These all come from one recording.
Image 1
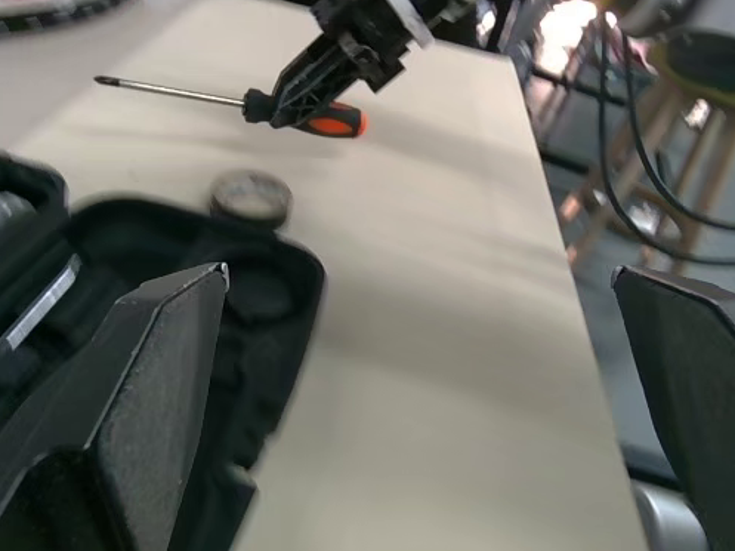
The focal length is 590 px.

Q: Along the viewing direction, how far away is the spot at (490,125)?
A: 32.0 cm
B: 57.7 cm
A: B
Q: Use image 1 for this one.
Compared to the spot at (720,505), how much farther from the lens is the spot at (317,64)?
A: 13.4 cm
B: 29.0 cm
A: B
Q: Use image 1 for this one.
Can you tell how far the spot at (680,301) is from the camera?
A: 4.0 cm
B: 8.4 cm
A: B
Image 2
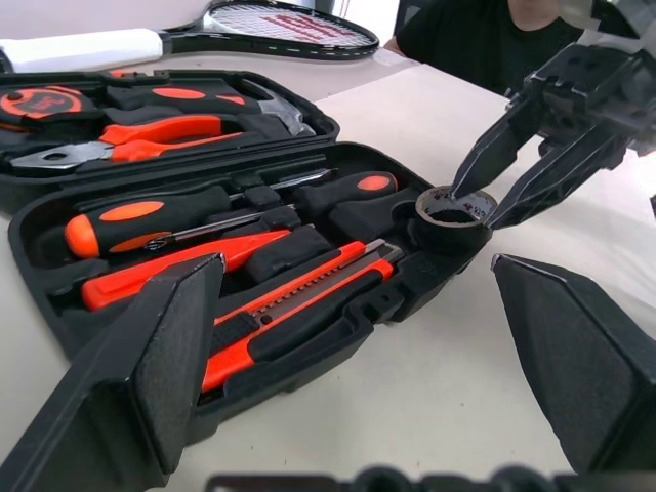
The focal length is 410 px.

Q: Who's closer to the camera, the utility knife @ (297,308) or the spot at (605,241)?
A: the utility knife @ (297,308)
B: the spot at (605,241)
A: A
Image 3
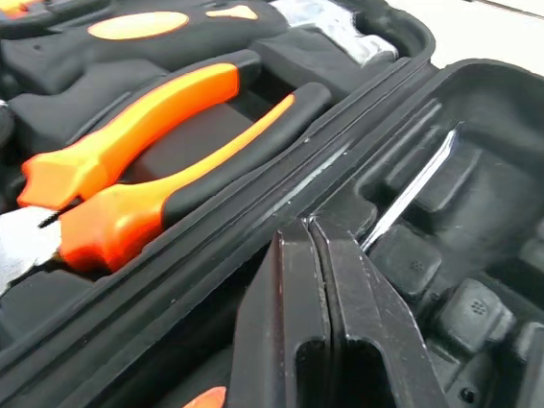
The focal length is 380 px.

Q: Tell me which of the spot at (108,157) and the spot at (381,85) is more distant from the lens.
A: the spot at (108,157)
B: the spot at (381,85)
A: B
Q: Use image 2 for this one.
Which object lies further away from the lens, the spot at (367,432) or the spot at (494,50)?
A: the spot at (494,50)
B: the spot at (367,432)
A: A
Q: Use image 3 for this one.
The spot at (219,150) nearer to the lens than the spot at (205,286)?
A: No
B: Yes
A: A
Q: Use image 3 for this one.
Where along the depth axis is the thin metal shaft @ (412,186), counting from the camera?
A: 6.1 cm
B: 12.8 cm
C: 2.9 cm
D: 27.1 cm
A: B
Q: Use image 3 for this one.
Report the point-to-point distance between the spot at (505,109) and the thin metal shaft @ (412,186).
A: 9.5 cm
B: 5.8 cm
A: B
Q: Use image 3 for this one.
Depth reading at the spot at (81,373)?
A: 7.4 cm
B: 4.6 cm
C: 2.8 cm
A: A
